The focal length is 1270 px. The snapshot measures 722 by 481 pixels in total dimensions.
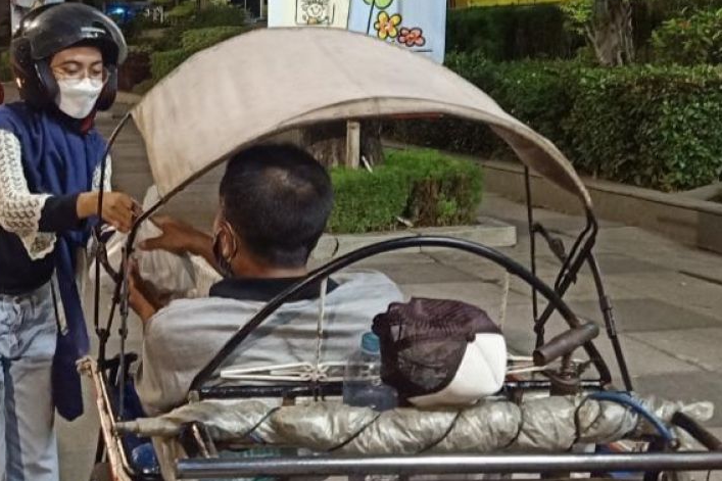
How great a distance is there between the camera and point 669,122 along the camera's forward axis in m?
12.4

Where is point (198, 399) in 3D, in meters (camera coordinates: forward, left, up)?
(2.61, 0.34, -0.33)

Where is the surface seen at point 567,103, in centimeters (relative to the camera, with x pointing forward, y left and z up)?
(1417, -226, 150)

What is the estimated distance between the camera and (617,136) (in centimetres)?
1295

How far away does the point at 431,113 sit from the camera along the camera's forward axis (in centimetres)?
286

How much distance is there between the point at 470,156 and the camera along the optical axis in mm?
15568

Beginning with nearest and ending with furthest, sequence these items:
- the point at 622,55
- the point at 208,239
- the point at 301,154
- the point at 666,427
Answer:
the point at 666,427
the point at 301,154
the point at 208,239
the point at 622,55

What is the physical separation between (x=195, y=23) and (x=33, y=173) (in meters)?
27.2

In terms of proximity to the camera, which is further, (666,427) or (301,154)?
(301,154)

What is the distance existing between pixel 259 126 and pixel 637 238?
9138mm

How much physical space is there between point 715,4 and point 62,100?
14.7 m

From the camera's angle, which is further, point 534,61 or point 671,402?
point 534,61

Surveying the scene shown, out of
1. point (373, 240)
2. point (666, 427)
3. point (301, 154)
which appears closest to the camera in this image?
point (666, 427)

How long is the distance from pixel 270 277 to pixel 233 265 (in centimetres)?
11

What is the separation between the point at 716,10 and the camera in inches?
607

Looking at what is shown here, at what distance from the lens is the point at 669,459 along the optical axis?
7.52 ft

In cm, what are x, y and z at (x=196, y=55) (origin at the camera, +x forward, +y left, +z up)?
(332, 43, 48)

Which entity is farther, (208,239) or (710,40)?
(710,40)

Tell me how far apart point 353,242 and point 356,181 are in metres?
0.61

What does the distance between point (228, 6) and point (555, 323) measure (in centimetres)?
2443

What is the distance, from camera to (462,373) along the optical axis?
2455 mm

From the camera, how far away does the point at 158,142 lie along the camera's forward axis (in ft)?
9.97

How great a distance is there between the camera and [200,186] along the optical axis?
14.0 meters
